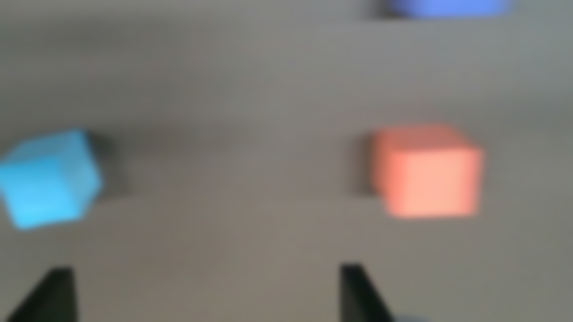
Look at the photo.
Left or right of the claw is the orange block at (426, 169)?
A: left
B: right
B
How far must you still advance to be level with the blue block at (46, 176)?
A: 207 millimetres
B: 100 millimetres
A
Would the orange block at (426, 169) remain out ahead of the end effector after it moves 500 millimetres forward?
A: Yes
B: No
B
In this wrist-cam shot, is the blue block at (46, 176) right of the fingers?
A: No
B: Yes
A
